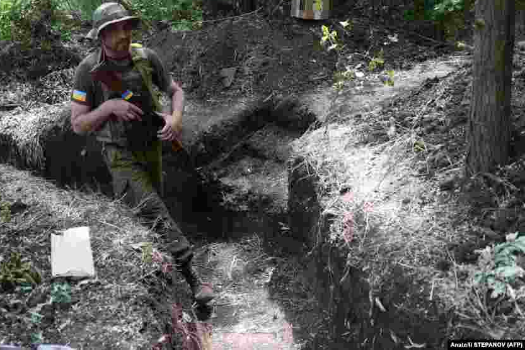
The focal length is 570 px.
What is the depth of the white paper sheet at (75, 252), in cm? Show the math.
Edge pixels: (72, 227), (72, 277)
Physical size: about 30.1 cm
Size in the image = 277 - 227 = 50 px
Depth = focal length * physical size / size in the image = 570 * 30.1 / 50 = 343.1 cm
